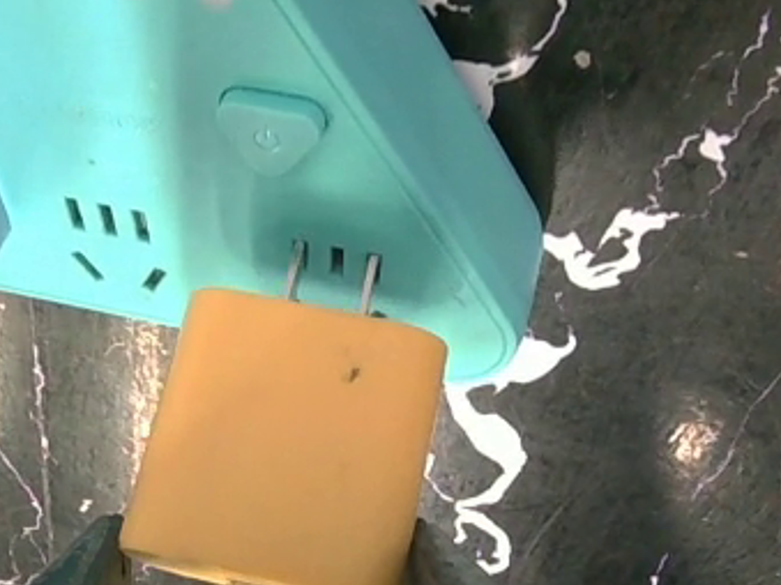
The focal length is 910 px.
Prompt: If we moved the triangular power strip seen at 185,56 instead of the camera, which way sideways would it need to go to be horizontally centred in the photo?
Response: right

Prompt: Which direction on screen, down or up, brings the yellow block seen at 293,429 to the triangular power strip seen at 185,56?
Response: up

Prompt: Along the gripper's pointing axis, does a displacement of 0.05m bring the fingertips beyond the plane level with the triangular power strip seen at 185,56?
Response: Yep.

